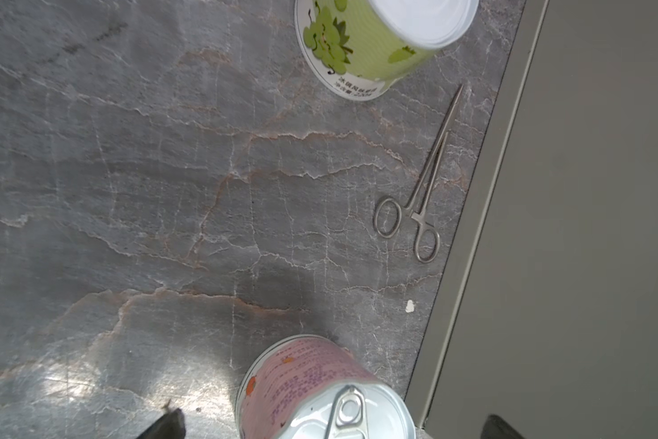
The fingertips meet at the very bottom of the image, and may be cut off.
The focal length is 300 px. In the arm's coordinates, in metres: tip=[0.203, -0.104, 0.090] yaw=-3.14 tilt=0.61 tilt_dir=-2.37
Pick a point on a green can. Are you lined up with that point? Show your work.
Green can: pixel (374, 36)
Spot straight below the gripper: (291, 383)
Error right in the image: about 0.041 m
Error up in the image: about 0.140 m
Image right, in the arm's axes = (cos(yaw), sin(yaw)) = (cos(-3.14), sin(-3.14)) = (-1.000, -0.002)
Image up, in the arm's axes = (-sin(yaw), cos(yaw)) = (0.002, -1.000)
Move = error right * image right + error up * image up = 0.041 * (-1.000, -0.002) + 0.140 * (0.002, -1.000) = (-0.041, -0.140) m
New position = tip + move = (0.203, -0.104) + (-0.041, -0.140) = (0.162, -0.244) m
Length of the move = sqrt((-0.041)^2 + (-0.140)^2) = 0.146 m
Lined up (within 0.02 m)? 0.146 >= 0.02, so no
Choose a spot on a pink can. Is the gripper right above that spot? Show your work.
Pink can: pixel (327, 437)
Spot straight below the gripper: (291, 383)
Error right in the image: about 0.012 m
Error up in the image: about -0.020 m
Image right, in the arm's axes = (cos(yaw), sin(yaw)) = (cos(-3.14), sin(-3.14)) = (-1.000, -0.002)
Image up, in the arm's axes = (-sin(yaw), cos(yaw)) = (0.002, -1.000)
Move = error right * image right + error up * image up = 0.012 * (-1.000, -0.002) + (-0.020) * (0.002, -1.000) = (-0.012, 0.020) m
New position = tip + move = (0.203, -0.104) + (-0.012, 0.020) = (0.191, -0.084) m
Length of the move = sqrt((-0.012)^2 + 0.020^2) = 0.023 m
Lined up (within 0.02 m)? 0.023 >= 0.02, so no
